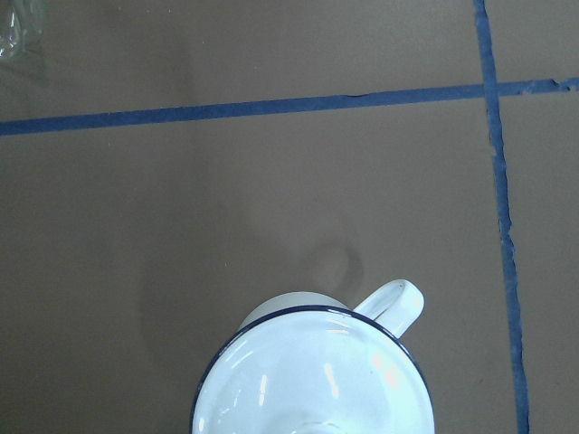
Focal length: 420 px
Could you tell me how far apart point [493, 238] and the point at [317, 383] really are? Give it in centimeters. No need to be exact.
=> Around 18cm, point to point.
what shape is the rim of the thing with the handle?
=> round
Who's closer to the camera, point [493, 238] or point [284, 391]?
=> Should be point [284, 391].
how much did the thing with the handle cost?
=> can't tell its price from a photo
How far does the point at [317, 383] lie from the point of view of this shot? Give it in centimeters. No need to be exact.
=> Estimated at 18cm.
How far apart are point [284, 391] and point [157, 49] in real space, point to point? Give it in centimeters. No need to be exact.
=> It's about 24cm.
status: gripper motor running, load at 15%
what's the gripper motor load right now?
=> 15%
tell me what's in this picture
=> a white mug with a dark rim sits on a brownish surface marked with blue lines, with part of a clear, glassy object in the top left corner.
